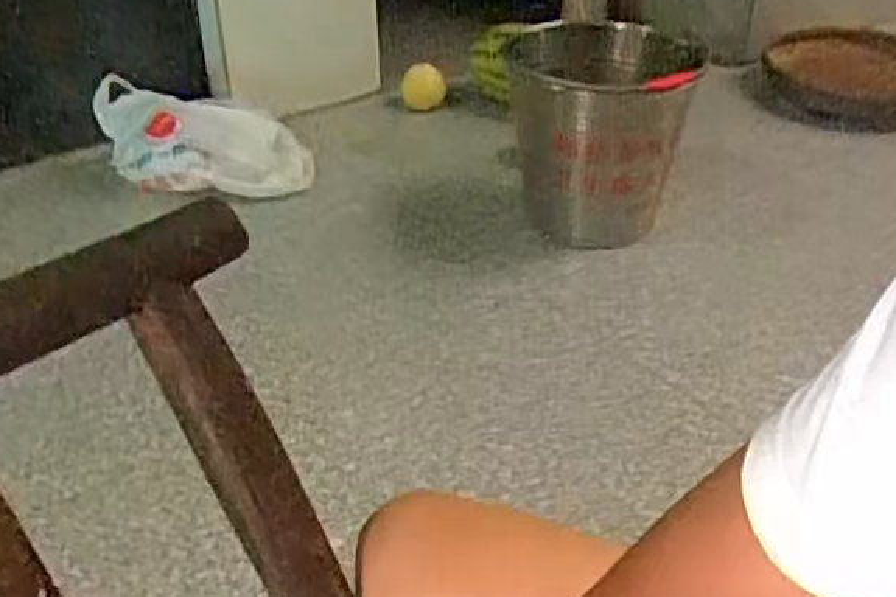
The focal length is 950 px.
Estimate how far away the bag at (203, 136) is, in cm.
140.0
